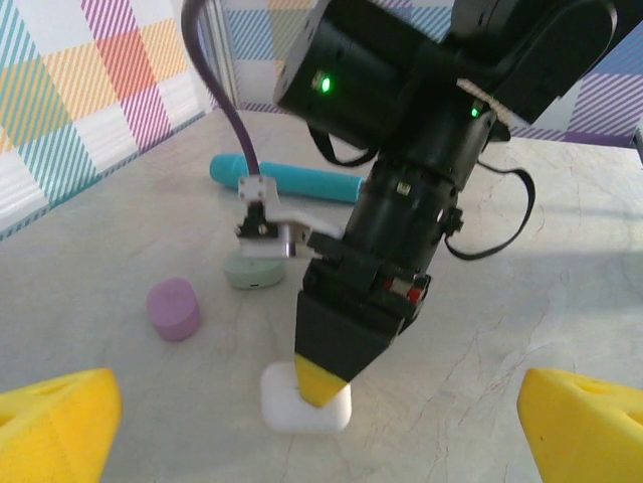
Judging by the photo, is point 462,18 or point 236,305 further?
point 236,305

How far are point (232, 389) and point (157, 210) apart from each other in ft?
0.967

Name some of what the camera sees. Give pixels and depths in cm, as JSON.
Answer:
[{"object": "white case", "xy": [286, 410], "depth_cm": 25.5}]

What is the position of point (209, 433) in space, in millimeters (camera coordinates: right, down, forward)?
(-73, 131, 271)

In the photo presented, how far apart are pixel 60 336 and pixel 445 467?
33.2 centimetres

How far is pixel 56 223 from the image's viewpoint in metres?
0.502

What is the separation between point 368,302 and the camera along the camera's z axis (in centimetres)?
21.7

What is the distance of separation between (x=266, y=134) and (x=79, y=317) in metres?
0.419

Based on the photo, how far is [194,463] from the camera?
256 millimetres

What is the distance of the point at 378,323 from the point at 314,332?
0.120ft

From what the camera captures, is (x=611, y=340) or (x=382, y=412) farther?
(x=611, y=340)

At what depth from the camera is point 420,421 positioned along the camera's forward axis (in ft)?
0.875

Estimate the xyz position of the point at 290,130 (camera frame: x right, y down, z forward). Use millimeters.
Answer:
(-43, -193, 678)

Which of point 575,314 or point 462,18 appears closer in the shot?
point 462,18

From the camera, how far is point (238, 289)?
1.248 feet

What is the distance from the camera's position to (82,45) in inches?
21.95

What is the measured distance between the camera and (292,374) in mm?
265

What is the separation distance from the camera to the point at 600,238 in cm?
39.7
